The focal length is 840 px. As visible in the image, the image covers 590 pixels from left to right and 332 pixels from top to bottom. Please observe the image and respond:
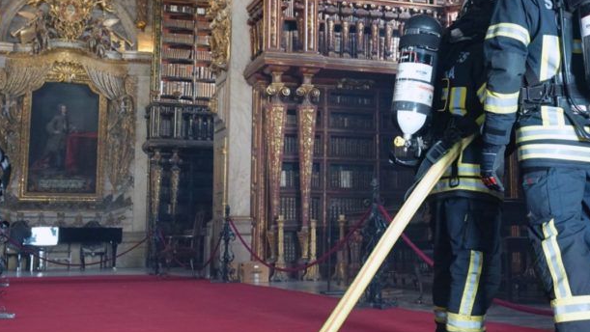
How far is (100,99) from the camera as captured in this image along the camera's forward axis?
17.6 meters

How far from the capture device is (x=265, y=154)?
11751 mm

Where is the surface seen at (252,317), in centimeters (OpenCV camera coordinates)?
(-30, 109, 623)

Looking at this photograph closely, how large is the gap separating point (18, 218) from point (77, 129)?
6.67ft

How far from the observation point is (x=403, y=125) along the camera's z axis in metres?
3.74

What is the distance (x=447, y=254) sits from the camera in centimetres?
370

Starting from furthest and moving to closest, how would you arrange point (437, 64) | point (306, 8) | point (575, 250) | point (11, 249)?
point (11, 249)
point (306, 8)
point (437, 64)
point (575, 250)

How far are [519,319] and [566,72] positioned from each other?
10.3 feet

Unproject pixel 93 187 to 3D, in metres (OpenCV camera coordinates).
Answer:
(-3.99, 0.42, 17.38)

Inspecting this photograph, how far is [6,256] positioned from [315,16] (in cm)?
796

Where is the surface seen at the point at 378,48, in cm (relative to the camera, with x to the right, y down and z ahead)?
(113, -160, 1140)

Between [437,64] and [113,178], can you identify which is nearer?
[437,64]

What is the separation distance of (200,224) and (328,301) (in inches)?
321

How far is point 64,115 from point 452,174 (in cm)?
1474

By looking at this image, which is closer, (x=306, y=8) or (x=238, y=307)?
(x=238, y=307)

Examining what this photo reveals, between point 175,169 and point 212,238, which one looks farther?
point 175,169

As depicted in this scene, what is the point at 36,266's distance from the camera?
16.4 metres

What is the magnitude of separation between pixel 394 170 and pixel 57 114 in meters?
7.93

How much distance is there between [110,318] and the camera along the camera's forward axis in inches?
250

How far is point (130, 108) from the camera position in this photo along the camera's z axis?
17595mm

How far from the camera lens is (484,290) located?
3.52m

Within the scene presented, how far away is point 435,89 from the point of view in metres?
3.91

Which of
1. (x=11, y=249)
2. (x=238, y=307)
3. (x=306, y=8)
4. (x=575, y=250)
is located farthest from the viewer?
(x=11, y=249)
